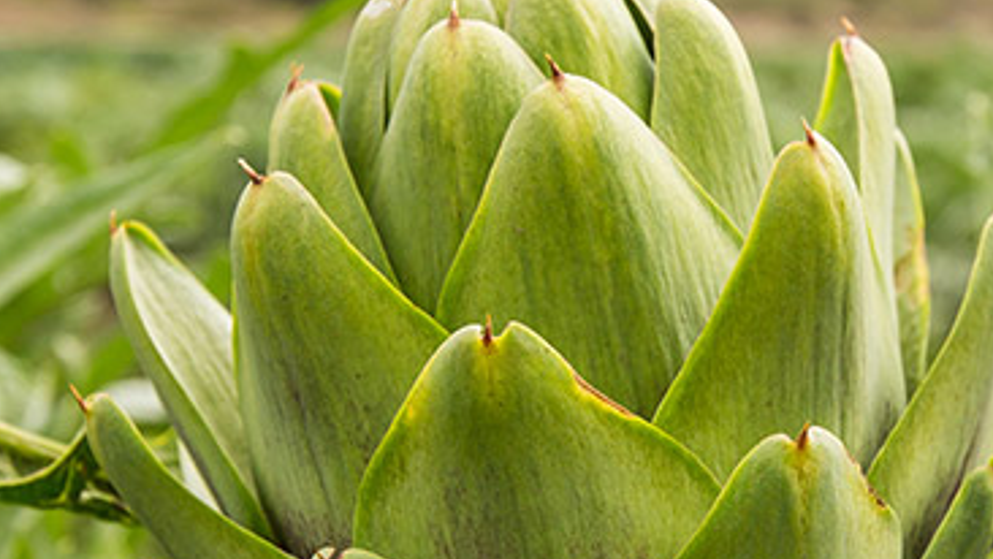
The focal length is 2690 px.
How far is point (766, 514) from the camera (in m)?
0.31
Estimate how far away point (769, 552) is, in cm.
31.3
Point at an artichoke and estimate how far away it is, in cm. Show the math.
Location: (571, 400)
Endpoints: (115, 237), (988, 549)
Size in pixels = sqrt((988 - 115)^2 + (549 - 237)^2) = 927 px
Actual size: about 11.0 cm
Distance = focal length * actual size / size in pixels = 2690 * 11.0 / 927 = 31.9 cm
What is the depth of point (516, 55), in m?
0.32
